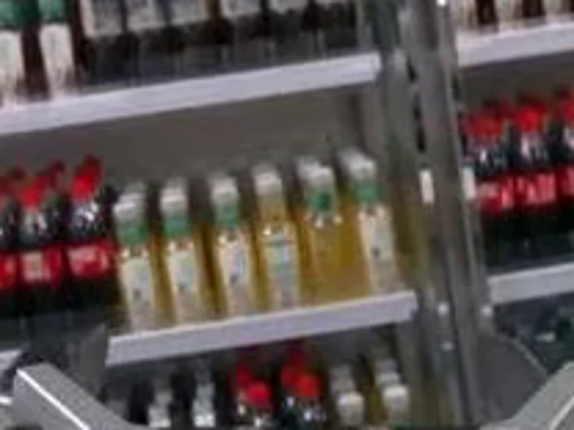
Input: Less than 3 ft between the lens and the point at x=318, y=409?
Output: no
Input: Distance from camera to the point at x=64, y=26: does it exceed 10 ft?
Output: no
Input: What's the distance to the point at x=37, y=216 from the camera position? No need to be exact. Answer in a sentence.
Output: The estimated depth of the point at x=37, y=216 from the camera is 4 ft.
